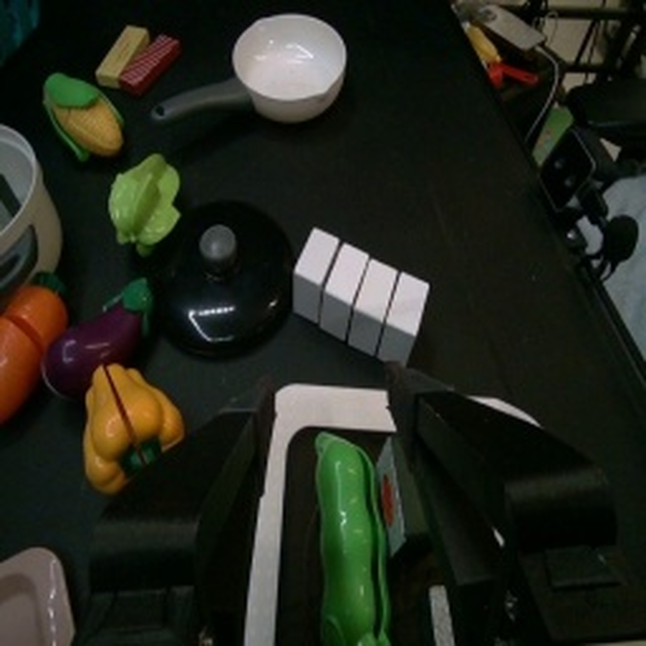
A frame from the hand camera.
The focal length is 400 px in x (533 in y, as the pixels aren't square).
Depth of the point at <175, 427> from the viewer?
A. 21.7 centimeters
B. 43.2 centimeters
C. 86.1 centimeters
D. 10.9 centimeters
A
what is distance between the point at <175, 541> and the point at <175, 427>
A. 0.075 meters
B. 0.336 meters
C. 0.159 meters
C
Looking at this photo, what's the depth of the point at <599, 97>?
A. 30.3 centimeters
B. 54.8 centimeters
B
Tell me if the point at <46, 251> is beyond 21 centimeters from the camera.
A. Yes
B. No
A
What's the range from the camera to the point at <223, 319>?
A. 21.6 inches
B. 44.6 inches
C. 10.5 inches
C
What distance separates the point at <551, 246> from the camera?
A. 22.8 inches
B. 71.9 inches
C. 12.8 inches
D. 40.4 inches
C
